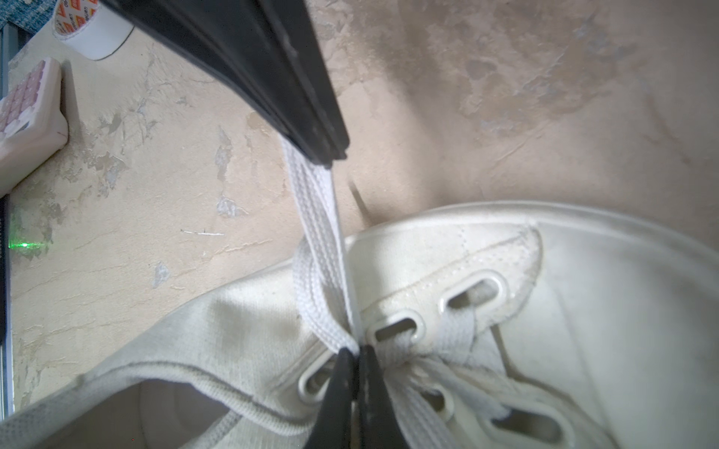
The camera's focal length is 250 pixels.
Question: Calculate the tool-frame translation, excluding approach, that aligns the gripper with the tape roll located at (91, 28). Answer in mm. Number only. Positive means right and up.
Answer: [-246, 132]

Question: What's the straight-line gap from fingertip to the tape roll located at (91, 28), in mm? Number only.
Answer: 361

